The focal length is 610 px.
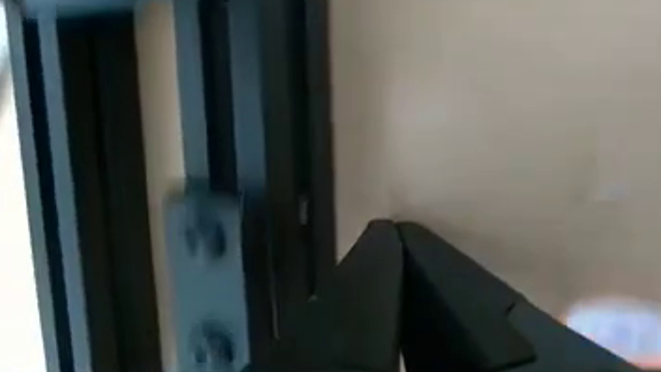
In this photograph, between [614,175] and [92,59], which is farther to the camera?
[92,59]

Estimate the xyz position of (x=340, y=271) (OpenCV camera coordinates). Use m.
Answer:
(0.001, 0.012, 0.085)

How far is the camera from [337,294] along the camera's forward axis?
0.256ft

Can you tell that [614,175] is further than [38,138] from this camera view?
No

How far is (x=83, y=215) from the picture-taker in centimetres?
12.4

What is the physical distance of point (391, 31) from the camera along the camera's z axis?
0.332 feet

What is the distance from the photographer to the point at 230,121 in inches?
4.28

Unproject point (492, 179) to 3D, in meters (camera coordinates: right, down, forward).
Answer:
(0.027, -0.001, 0.100)

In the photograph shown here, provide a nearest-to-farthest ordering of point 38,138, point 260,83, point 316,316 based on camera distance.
point 316,316
point 260,83
point 38,138

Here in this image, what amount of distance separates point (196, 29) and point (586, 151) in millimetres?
67

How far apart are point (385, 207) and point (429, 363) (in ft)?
0.113

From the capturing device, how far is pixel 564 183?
95 mm

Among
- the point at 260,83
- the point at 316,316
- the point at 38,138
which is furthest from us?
the point at 38,138

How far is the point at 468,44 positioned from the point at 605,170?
0.028m

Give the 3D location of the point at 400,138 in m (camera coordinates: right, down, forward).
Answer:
(0.012, -0.008, 0.106)

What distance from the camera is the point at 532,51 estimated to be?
0.300ft

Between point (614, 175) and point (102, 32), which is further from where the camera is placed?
point (102, 32)

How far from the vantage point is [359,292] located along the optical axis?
0.078m

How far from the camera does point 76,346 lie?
0.132 metres

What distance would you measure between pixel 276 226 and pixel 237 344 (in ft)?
0.078

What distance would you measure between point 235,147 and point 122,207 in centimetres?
3.6

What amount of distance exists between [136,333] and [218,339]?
30mm

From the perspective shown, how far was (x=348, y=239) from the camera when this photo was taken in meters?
0.116
